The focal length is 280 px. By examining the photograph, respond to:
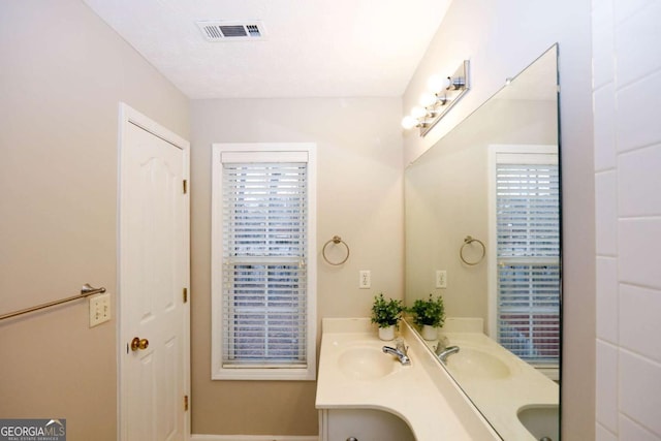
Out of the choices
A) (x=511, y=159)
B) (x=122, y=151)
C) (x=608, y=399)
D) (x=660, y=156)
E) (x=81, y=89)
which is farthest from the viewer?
(x=122, y=151)

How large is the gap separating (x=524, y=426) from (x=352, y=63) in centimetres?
171

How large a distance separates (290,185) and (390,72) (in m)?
0.96

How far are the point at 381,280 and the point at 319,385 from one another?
847 mm

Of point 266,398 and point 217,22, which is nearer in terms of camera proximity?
point 217,22

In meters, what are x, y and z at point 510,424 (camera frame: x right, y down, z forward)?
(0.51, 0.58, 0.79)

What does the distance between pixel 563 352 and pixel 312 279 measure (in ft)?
4.85

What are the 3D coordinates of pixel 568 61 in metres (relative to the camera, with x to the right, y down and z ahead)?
(0.52, -0.35, 0.61)

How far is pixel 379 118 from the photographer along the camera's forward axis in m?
1.99

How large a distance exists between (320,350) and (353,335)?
262 mm

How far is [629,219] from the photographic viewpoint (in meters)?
0.47

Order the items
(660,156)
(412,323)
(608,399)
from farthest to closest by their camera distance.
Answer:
(412,323), (608,399), (660,156)

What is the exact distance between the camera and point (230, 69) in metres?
1.66

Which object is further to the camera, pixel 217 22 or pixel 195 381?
pixel 195 381

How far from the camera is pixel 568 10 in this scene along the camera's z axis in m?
0.61

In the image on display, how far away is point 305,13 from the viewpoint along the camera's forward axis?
123 centimetres

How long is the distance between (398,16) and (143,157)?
1450mm

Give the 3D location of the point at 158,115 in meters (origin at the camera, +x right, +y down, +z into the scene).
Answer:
(-1.01, -0.62, 1.64)

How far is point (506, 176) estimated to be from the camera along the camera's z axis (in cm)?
81

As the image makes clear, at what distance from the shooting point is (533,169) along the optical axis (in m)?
0.70

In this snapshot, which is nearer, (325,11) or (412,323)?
(325,11)

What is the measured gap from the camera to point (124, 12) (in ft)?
3.99

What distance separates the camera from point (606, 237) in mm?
519
